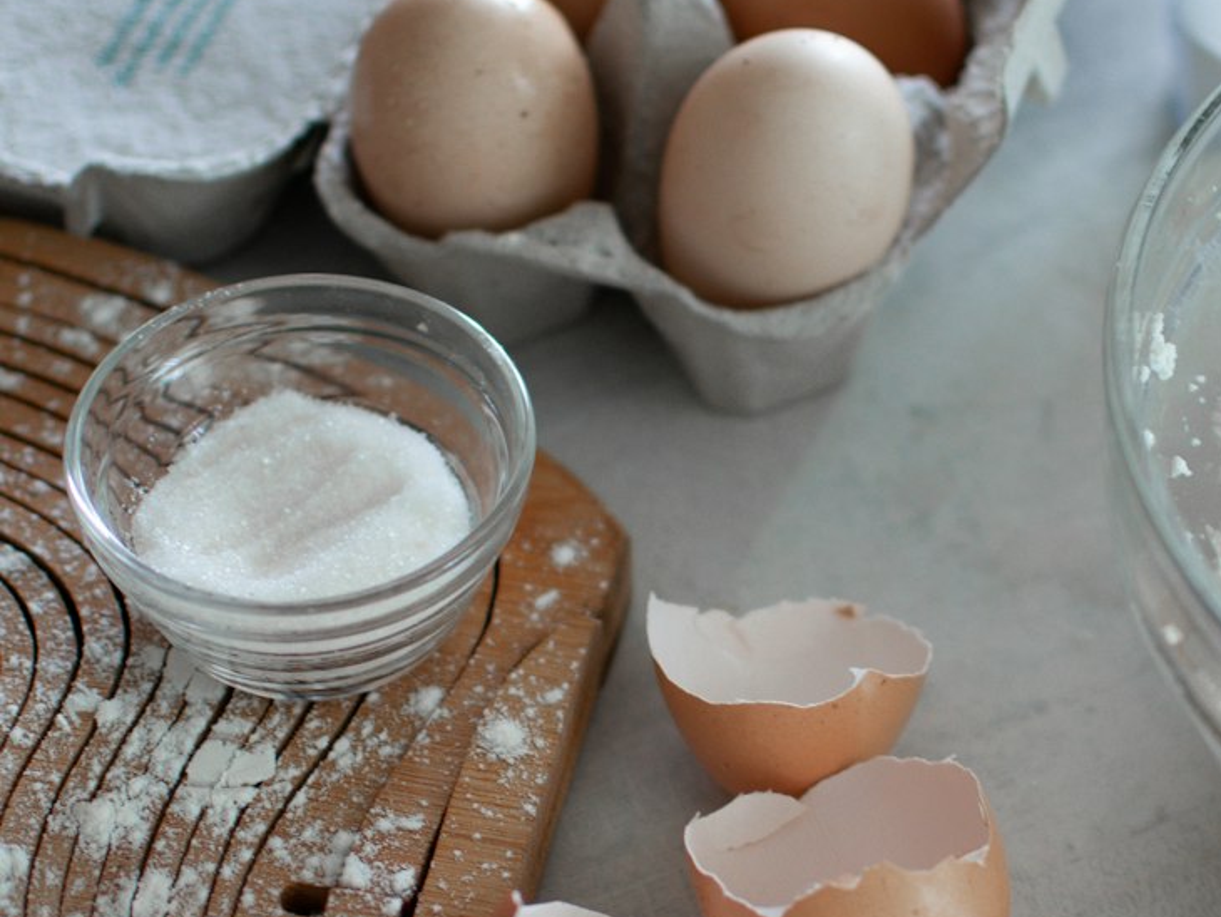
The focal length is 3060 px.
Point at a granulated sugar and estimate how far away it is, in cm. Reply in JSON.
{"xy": [301, 501], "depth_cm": 50.0}
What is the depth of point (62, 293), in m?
0.540
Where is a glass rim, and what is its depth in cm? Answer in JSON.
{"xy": [310, 606], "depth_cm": 46.5}
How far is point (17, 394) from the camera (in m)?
0.527
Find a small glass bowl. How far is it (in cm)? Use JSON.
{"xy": [320, 365], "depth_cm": 52.9}
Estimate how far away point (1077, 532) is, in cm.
53.7
